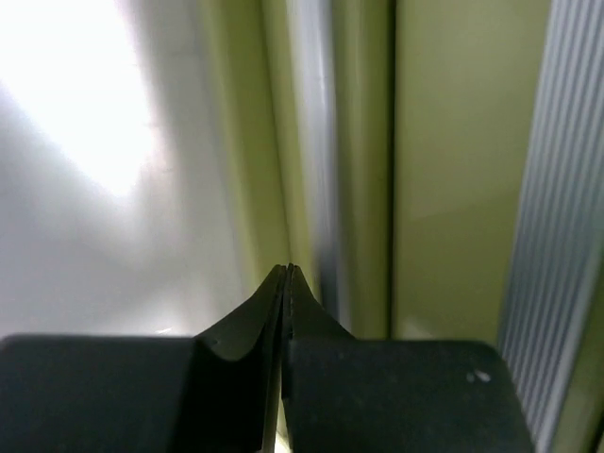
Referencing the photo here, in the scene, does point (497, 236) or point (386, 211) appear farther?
point (386, 211)

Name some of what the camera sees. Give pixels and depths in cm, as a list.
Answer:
- chest (453,189): 7.9 cm

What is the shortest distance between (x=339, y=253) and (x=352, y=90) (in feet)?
0.151

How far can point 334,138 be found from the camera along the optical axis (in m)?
0.096

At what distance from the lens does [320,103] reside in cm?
9.4

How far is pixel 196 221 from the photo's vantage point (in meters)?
0.167

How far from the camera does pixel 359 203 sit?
0.335 feet

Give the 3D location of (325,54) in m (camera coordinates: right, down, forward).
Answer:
(0.005, -0.042, 0.088)

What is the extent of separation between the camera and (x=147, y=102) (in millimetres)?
141

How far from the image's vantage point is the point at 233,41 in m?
0.127

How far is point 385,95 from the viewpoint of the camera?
0.090 meters

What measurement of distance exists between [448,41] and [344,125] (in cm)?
3.0

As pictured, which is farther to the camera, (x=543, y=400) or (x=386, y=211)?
(x=386, y=211)

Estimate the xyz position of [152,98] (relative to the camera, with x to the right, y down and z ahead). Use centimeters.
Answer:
(-5.8, -5.1, 14.1)

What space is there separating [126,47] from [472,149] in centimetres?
12.4

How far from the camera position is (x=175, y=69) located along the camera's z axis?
0.141m

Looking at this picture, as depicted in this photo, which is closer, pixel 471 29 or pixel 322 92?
pixel 471 29

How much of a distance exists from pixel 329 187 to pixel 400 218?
0.070 ft
